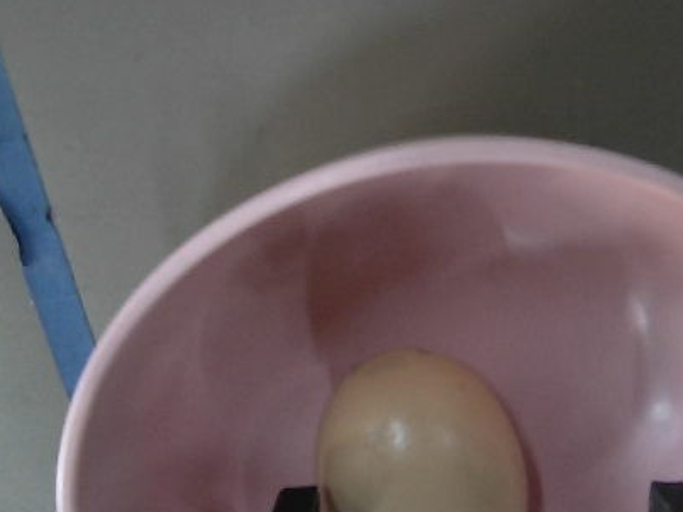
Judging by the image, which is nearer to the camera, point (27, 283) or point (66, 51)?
point (66, 51)

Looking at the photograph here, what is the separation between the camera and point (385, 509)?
0.495 feet

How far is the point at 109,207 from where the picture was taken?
0.557 ft

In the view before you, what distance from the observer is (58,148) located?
0.166 metres

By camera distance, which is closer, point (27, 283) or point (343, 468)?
point (343, 468)

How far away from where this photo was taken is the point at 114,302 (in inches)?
7.06

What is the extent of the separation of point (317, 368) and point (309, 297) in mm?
19

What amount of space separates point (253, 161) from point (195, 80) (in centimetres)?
1.9

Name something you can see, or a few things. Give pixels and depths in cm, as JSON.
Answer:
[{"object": "egg", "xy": [422, 478], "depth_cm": 14.9}]

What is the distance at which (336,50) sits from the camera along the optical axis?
0.503 feet

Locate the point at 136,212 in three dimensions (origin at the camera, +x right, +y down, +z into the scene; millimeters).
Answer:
(-43, -9, 170)

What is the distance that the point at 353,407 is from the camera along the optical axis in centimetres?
15.7

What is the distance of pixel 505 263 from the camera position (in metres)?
0.160

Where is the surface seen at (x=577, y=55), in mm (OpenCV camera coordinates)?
(47, -40, 151)

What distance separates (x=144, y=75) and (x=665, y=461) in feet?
0.440

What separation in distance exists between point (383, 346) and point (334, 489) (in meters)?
0.032

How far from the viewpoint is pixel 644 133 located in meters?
0.156

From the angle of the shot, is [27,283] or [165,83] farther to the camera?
[27,283]
